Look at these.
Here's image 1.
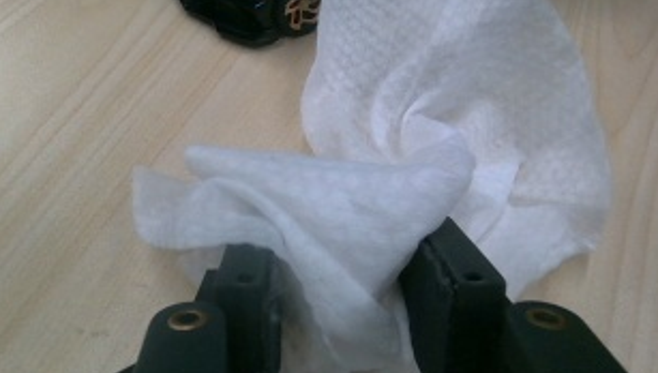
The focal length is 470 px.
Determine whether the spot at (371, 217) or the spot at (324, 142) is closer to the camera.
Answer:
Between the spot at (371, 217) and the spot at (324, 142), the one closer to the camera is the spot at (371, 217).
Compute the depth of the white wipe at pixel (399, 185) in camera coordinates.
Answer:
The camera sees the white wipe at pixel (399, 185) at a depth of 9.0 cm.
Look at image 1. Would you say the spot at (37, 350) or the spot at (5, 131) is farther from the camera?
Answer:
Checking the spot at (37, 350) against the spot at (5, 131), the farther from the camera turns out to be the spot at (5, 131).
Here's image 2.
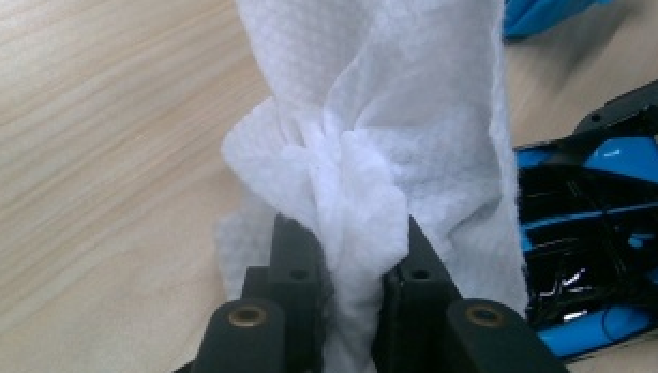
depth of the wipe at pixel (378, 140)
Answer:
From the look of it, the wipe at pixel (378, 140) is 10.6 cm from the camera.
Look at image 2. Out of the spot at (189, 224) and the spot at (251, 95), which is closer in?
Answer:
Between the spot at (251, 95) and the spot at (189, 224), the nearer to the camera turns out to be the spot at (189, 224).
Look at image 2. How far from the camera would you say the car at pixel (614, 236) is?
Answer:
Along the camera's viewing axis, the car at pixel (614, 236) is 12.6 cm out.
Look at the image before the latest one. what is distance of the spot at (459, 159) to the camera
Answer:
Relative to the camera, the spot at (459, 159) sits at a depth of 9.9 cm.
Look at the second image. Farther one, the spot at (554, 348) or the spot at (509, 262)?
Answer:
Of the spot at (554, 348) and the spot at (509, 262), the one with the larger depth is the spot at (554, 348).
